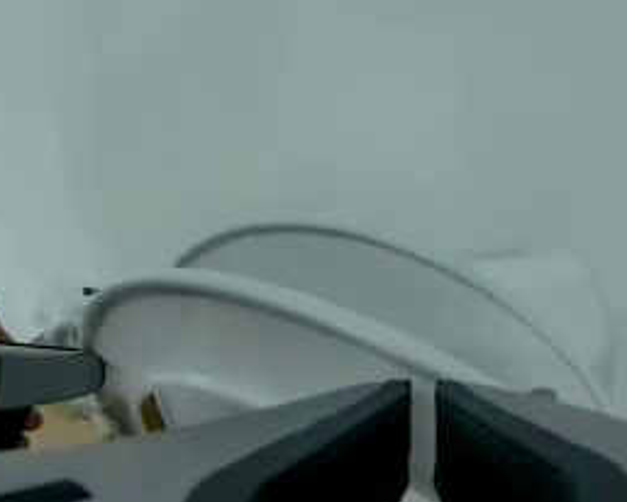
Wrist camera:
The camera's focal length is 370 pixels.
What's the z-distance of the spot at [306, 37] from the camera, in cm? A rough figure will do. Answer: 35 centimetres
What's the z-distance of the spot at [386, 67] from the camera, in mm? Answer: 325 millimetres
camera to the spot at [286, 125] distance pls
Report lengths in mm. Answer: 411 millimetres
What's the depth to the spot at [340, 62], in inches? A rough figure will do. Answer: 14 inches
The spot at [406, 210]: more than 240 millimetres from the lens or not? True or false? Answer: true
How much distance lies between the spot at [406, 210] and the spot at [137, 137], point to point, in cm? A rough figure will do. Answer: 43 centimetres
